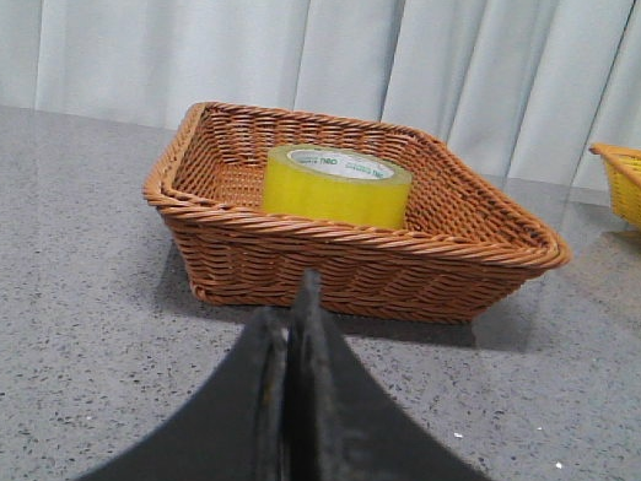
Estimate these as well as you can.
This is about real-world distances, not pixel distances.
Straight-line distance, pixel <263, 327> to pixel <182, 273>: 278 mm.
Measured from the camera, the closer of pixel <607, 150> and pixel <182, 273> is pixel <182, 273>.
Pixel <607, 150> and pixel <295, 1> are 394 mm apart.
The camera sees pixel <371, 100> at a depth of 769 mm.
